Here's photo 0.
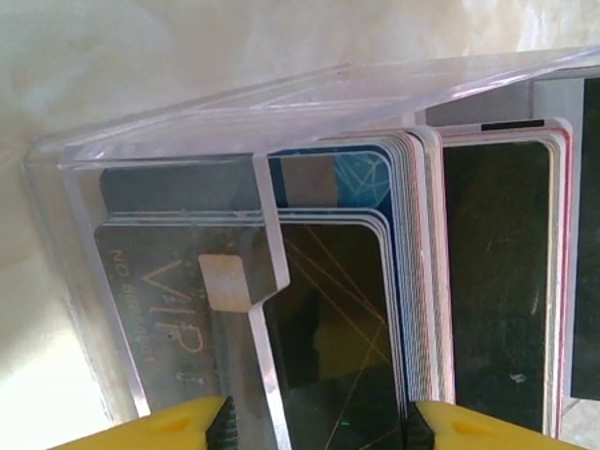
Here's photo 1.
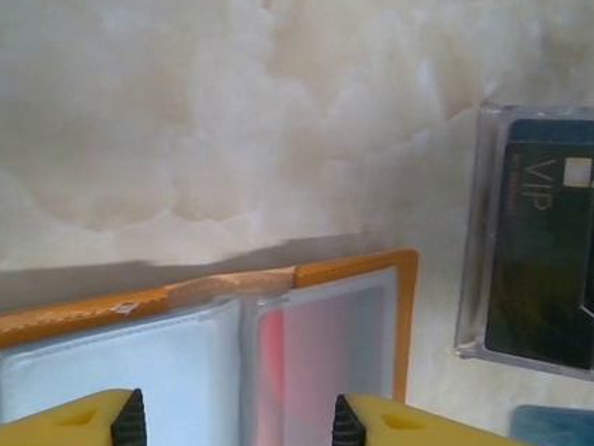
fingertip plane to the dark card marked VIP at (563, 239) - 0.119 m
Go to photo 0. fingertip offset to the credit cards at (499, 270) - right 0.035 m; up 0.021 m; forward 0.019 m
